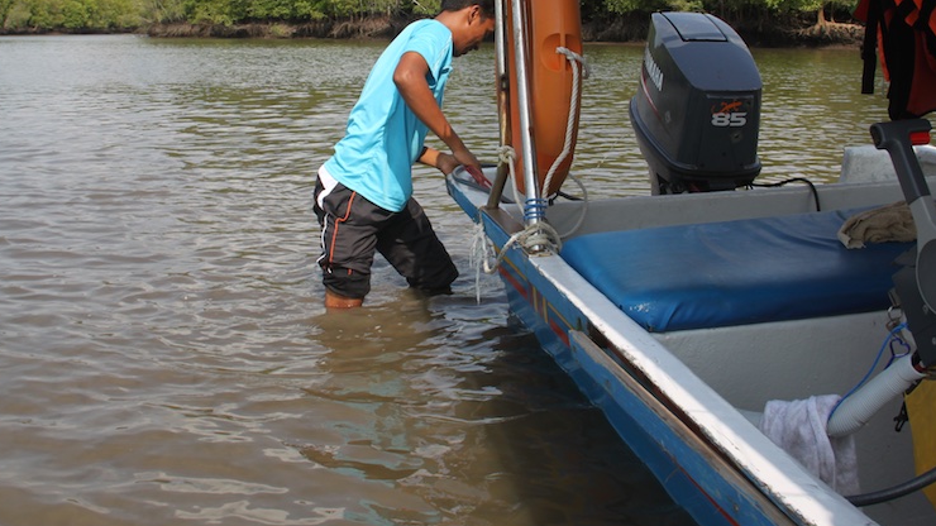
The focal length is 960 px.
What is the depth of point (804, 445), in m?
2.396
